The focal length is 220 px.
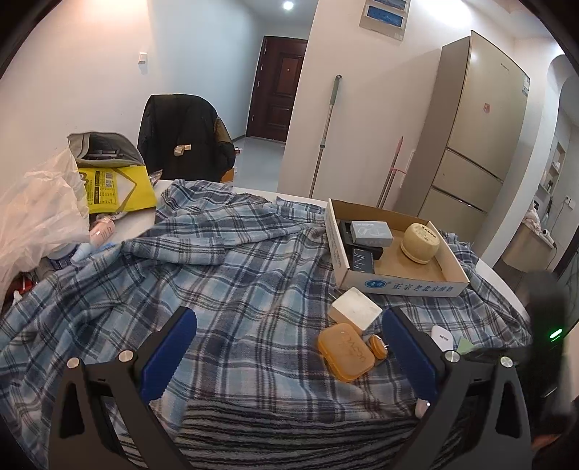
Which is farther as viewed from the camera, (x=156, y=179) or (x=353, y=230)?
(x=156, y=179)

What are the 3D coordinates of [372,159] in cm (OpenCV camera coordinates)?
(61.6, -56.6, 152.3)

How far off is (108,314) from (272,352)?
18.6cm

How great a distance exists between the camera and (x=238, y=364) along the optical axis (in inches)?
6.88

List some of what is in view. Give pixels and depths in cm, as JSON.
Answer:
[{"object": "plaid cloth", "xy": [217, 275], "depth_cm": 26.3}]

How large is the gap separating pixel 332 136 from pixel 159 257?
153.3 centimetres

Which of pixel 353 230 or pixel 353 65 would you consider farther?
pixel 353 65

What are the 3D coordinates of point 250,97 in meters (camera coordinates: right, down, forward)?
(-0.748, -2.647, 3.652)

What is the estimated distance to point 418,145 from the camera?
135.0 centimetres

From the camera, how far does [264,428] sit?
120 millimetres

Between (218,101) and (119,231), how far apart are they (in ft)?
10.201

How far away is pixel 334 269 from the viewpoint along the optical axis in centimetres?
30.5

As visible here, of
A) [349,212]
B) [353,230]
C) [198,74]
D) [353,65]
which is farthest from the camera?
[198,74]

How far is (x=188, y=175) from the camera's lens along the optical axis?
4.123 ft

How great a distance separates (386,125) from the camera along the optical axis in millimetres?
1366

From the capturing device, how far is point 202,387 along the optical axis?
14.7 cm

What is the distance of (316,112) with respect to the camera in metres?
1.420

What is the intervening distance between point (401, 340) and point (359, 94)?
1654mm
